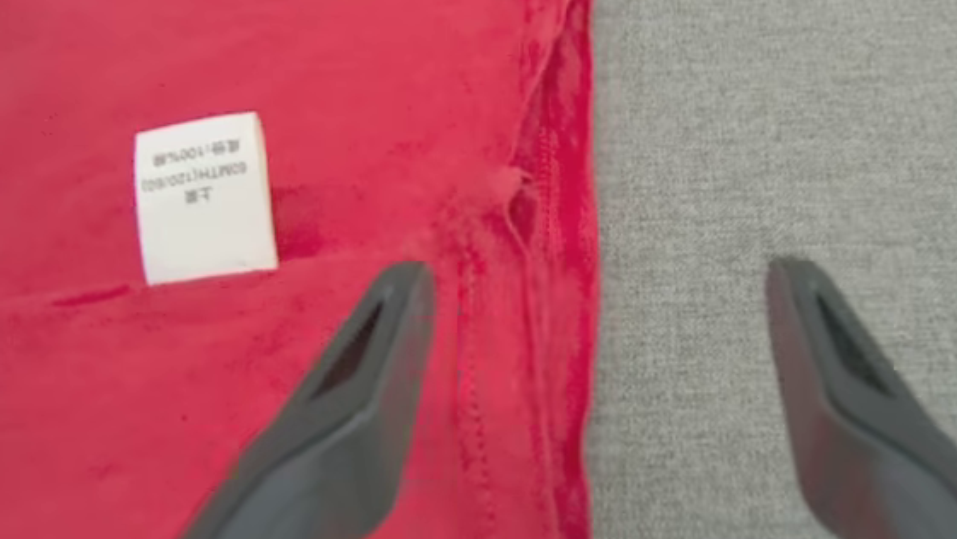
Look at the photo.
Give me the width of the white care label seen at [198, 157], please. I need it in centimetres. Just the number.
2.7
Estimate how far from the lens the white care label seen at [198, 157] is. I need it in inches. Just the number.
6.7
